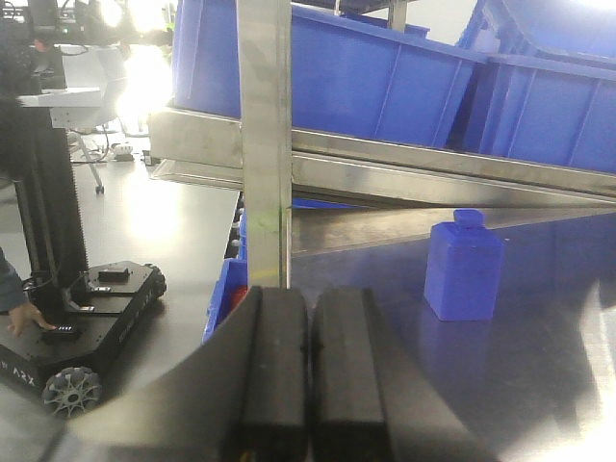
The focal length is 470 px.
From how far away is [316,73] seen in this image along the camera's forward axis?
0.706 meters

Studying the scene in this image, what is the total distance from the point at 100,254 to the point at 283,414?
2458mm

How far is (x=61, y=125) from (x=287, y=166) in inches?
34.10

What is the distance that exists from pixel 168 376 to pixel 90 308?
1649mm

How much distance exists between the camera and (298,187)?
664mm

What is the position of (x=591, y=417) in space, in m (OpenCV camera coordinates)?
(0.183, 0.129, 0.294)

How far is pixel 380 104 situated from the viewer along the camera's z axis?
28.99 inches

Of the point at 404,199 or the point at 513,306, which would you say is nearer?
the point at 513,306

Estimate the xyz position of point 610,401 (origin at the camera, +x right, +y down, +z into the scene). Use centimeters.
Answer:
(20.4, 12.5, 30.9)

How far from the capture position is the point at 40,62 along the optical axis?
1195mm

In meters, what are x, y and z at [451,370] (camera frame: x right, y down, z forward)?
(0.110, 0.113, 0.336)

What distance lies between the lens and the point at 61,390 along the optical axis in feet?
4.309

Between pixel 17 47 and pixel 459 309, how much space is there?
46.30 inches

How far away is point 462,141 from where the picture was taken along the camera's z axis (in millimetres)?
810

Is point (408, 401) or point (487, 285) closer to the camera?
point (408, 401)

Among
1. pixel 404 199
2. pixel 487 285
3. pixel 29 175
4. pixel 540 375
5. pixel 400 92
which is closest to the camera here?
pixel 540 375

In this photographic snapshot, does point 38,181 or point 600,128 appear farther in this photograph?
point 38,181

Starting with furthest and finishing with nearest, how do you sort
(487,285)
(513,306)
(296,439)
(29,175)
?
1. (29,175)
2. (513,306)
3. (487,285)
4. (296,439)

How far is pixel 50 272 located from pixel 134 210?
1.511m

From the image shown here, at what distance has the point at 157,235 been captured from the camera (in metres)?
2.556

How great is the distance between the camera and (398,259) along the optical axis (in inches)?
19.90

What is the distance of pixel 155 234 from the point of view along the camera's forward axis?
2571 mm

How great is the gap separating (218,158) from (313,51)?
0.209 metres
